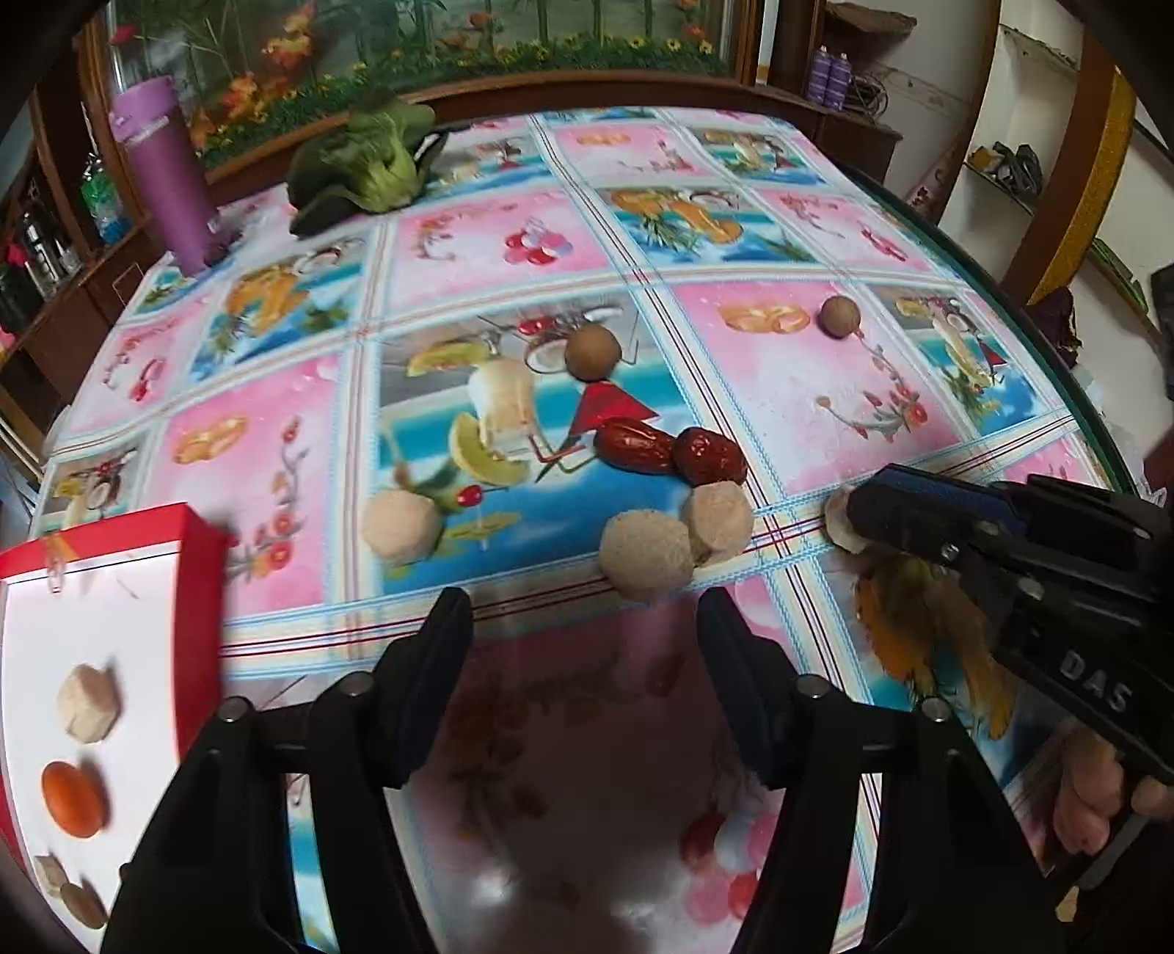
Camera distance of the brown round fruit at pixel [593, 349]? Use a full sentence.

From the viewpoint of this photo, the brown round fruit at pixel [593, 349] is 6.3 in away.

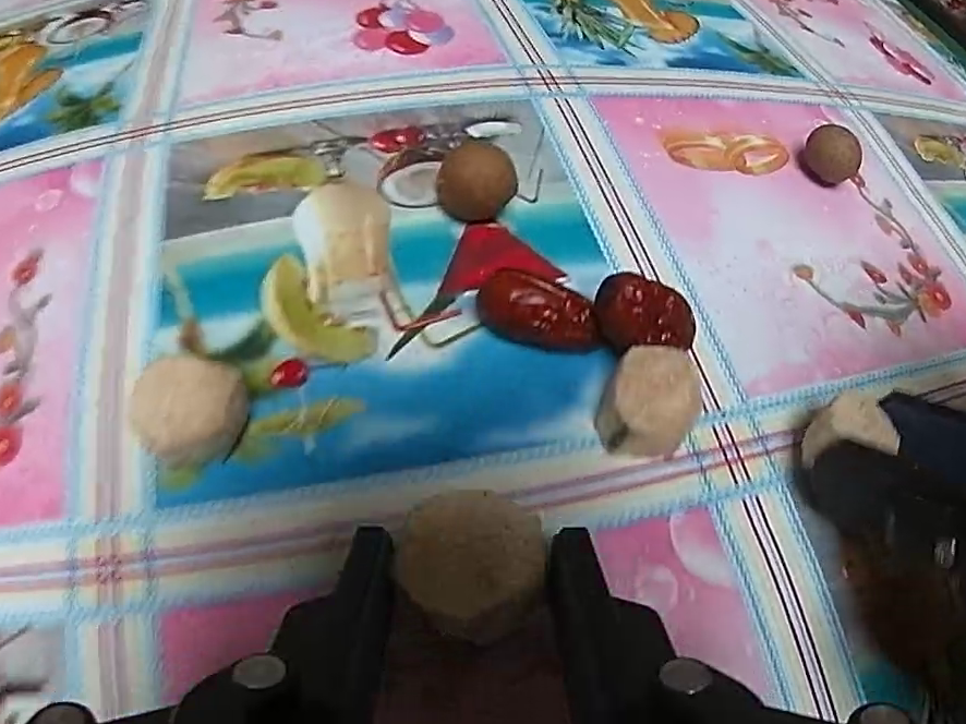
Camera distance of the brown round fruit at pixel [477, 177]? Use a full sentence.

From the viewpoint of this photo, the brown round fruit at pixel [477, 177] is 6.5 in away.

